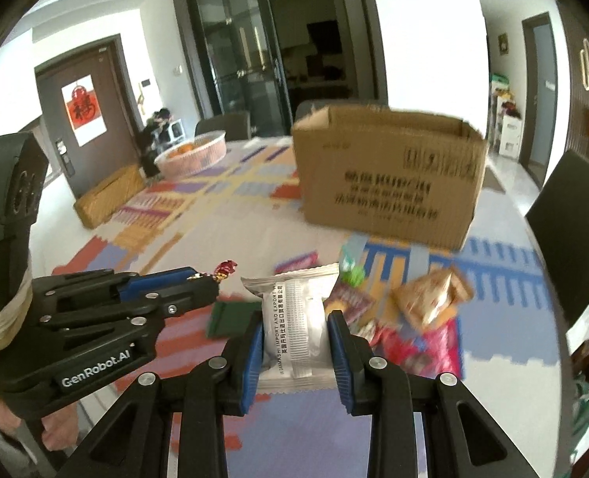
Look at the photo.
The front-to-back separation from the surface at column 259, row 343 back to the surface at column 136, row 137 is 180.9 cm.
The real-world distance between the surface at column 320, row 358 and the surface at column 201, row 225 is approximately 38.7 cm.
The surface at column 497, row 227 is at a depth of 28.8 cm.
